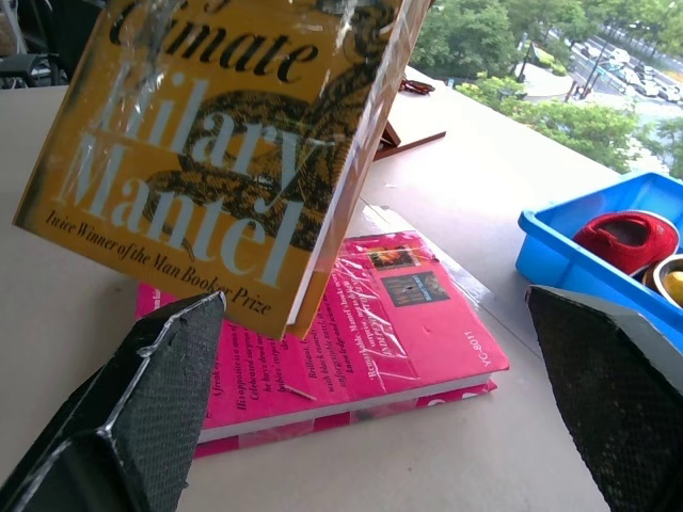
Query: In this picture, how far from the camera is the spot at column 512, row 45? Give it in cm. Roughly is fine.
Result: I'd say 119cm.
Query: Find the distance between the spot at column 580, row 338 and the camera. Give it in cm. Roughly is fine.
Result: Roughly 8cm from the viewpoint.
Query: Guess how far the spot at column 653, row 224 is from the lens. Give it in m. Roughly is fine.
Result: Approximately 0.33m.
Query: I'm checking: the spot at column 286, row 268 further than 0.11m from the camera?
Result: yes
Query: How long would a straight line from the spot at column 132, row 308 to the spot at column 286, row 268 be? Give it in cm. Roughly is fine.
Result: 17cm
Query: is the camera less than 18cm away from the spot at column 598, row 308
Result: yes
